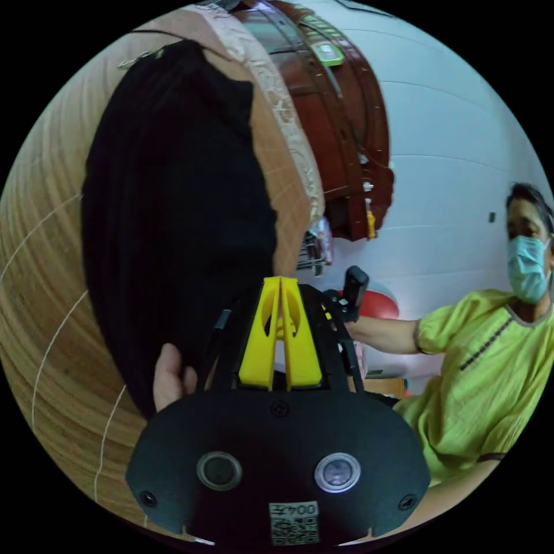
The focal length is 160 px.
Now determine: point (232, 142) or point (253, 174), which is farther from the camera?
Probably point (253, 174).

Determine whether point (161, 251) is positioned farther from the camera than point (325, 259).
No.

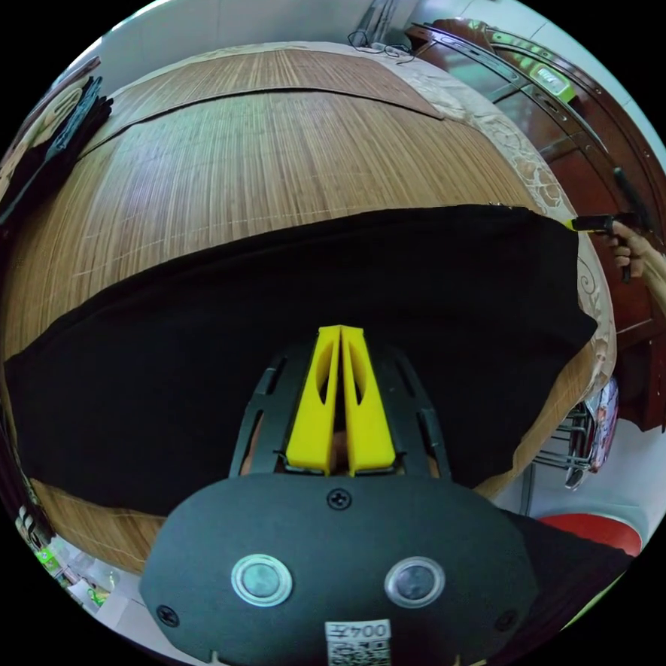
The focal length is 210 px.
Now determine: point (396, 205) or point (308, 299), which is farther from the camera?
Probably point (396, 205).

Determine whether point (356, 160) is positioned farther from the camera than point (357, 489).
Yes.

